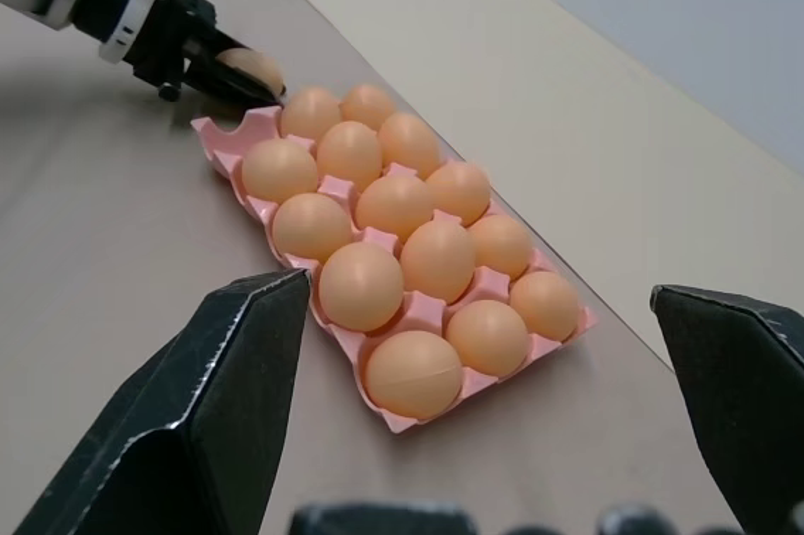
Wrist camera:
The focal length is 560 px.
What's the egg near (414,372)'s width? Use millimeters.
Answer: 42 millimeters
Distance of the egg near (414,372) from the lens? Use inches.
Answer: 9.3 inches
